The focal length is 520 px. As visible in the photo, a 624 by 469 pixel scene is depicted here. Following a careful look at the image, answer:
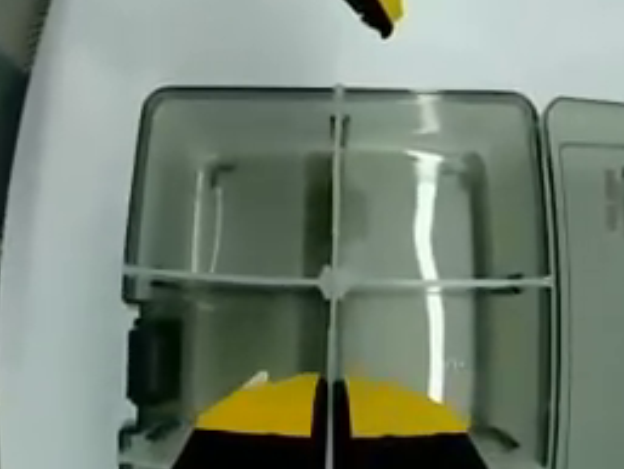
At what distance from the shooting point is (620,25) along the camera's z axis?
0.606ft

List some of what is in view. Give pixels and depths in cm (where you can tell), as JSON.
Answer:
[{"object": "box", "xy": [161, 358], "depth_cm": 14.4}, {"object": "thin clear divider", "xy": [338, 200]}]

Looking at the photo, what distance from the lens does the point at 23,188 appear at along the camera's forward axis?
18.9 cm

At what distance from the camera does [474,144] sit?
18.0 cm

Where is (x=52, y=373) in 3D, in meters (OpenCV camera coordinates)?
(-0.100, 0.057, 0.177)

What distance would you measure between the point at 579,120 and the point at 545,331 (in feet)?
0.219

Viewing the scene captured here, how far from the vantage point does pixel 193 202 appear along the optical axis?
18.2 cm

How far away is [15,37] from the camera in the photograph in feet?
0.679

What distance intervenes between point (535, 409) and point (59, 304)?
0.168 m

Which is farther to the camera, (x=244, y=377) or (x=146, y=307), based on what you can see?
(x=244, y=377)

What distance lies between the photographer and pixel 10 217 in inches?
7.38

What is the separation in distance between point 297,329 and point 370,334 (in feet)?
0.081

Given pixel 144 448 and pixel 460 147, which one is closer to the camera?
pixel 144 448

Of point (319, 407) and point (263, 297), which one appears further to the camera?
point (263, 297)

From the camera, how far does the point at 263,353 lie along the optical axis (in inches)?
6.83

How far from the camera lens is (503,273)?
0.160m

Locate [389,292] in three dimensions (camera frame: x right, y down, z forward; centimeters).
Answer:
(2.6, 2.0, 17.4)

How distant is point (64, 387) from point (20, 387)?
2.2 cm
